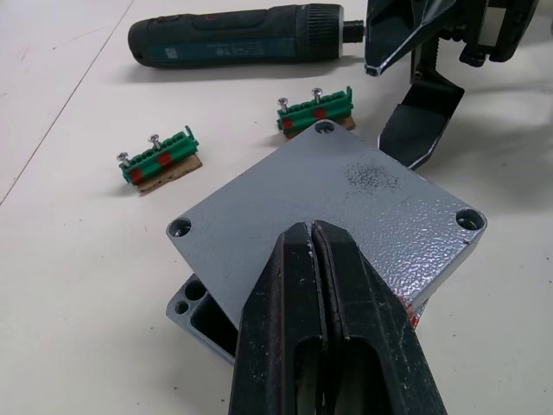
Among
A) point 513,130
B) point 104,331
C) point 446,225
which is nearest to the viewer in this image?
point 446,225

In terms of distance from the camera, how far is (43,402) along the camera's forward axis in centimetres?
14.5

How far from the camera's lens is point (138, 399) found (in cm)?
13.9

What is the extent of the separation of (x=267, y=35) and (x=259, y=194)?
0.529ft

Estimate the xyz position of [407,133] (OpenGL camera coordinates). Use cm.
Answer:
(7.0, 3.9, -18.0)

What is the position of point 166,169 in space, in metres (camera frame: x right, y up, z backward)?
(-0.069, 0.023, -0.215)

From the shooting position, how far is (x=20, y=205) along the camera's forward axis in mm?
221

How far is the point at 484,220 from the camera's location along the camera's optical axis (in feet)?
0.335

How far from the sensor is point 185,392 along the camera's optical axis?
13.8 cm

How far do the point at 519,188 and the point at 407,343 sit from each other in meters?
0.155

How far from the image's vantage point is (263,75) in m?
0.266

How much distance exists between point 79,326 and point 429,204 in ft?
0.543

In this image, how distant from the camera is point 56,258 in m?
0.190

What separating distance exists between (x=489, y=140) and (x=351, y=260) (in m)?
0.165

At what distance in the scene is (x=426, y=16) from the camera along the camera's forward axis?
0.117 m

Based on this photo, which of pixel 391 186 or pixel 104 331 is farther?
pixel 104 331

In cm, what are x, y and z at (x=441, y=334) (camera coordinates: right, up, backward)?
(6.8, -5.2, -13.8)

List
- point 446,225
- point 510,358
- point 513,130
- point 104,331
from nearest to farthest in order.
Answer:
1. point 446,225
2. point 510,358
3. point 104,331
4. point 513,130

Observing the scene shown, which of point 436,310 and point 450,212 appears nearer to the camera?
point 450,212

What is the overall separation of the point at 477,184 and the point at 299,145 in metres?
0.106

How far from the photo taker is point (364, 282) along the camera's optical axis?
0.068 meters

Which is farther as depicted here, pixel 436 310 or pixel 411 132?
pixel 411 132

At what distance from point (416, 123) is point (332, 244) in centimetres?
12.7
